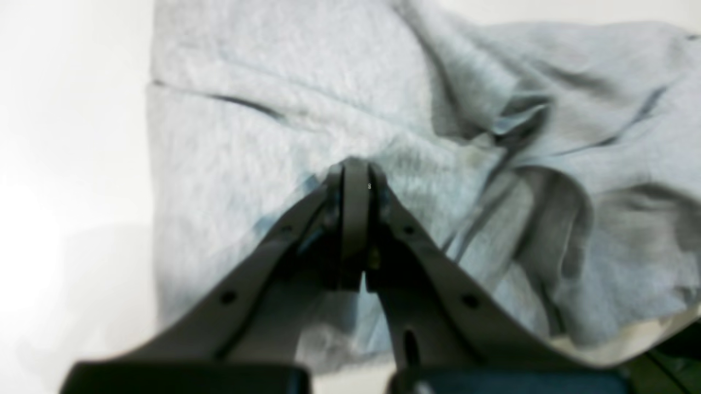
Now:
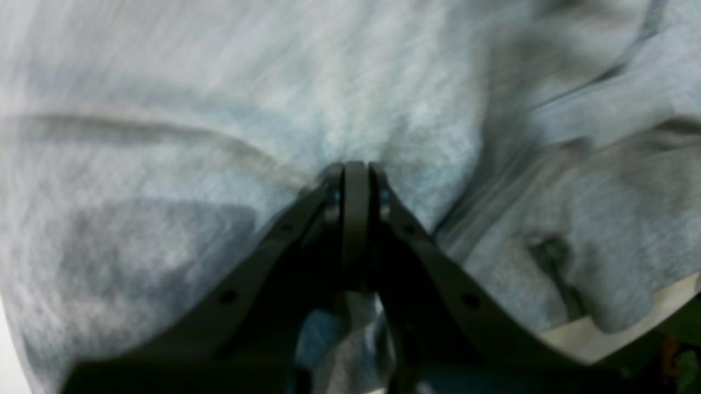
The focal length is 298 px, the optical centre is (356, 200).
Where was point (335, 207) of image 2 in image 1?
on the gripper
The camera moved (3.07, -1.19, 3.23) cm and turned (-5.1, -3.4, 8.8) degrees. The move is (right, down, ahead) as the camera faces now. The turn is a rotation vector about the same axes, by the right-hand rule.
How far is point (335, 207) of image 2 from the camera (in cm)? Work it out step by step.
Same point in image 1: it moves with the camera, so can't triangulate
Estimated depth ≈ 9.4 cm
